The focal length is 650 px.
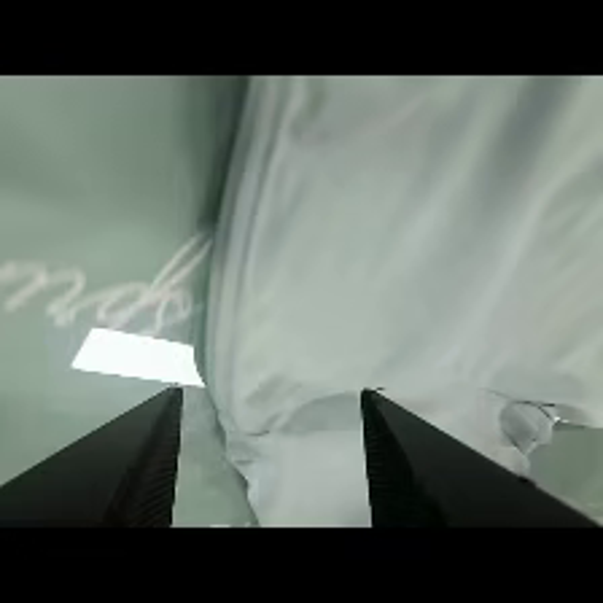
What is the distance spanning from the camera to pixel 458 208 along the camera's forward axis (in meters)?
0.27

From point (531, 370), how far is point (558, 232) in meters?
0.10

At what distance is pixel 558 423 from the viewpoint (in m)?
0.43

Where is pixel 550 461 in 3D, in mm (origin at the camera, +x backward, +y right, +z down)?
(-458, 191, 106)

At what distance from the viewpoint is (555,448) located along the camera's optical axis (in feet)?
1.47

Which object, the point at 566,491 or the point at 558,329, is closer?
the point at 558,329

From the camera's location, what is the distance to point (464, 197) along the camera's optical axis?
0.879ft

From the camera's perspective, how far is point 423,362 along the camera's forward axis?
31.8cm

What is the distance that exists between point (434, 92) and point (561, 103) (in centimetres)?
6.4

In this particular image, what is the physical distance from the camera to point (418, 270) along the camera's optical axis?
28.0cm

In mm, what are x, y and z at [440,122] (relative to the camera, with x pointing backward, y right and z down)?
(-240, 59, -71)

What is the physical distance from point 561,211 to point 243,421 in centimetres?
17.5

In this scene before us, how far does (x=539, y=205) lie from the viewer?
0.29 m

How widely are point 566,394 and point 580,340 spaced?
4.8 centimetres

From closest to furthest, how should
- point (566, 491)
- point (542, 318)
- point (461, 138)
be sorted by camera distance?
point (461, 138), point (542, 318), point (566, 491)

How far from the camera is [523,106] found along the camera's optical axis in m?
0.25

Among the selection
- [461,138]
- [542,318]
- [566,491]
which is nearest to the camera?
[461,138]

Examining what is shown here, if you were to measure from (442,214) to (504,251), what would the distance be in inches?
1.98

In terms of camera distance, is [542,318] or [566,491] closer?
[542,318]

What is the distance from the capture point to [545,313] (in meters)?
0.34

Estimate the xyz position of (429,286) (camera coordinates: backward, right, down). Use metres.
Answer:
(-0.289, 0.066, -0.011)
